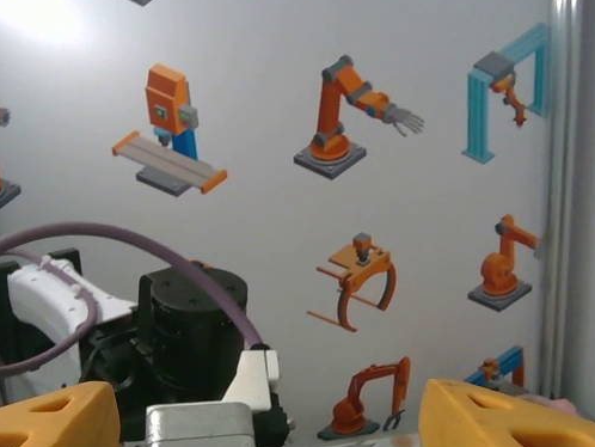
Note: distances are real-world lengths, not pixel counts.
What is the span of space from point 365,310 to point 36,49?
697 millimetres

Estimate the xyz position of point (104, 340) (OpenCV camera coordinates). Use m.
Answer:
(-0.140, 0.085, 0.331)

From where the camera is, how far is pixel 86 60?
0.710 metres

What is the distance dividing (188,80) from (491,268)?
0.636 m

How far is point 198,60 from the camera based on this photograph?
2.425ft

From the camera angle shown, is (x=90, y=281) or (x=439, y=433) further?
(x=90, y=281)

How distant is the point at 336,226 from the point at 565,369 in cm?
56.0

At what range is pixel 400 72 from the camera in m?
0.796

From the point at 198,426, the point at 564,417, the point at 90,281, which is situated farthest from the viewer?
the point at 90,281

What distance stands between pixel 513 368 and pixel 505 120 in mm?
484

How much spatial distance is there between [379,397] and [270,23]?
2.313ft

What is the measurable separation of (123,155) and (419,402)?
28.40 inches

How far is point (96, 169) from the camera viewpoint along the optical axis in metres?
0.744

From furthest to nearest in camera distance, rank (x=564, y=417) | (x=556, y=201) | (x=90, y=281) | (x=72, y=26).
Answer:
(x=556, y=201) → (x=90, y=281) → (x=72, y=26) → (x=564, y=417)

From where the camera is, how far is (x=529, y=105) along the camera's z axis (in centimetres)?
84.0

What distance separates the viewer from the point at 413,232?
0.857 m

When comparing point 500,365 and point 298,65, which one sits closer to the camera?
point 298,65

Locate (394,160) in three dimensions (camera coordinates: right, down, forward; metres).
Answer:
(0.166, -0.108, 0.825)

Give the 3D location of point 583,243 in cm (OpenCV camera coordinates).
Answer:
(52.9, 3.7, 90.2)

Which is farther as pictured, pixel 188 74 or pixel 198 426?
pixel 188 74

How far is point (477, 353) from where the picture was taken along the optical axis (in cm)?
93.0

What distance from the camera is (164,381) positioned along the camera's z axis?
0.271 m

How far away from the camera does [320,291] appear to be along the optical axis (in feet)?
2.795
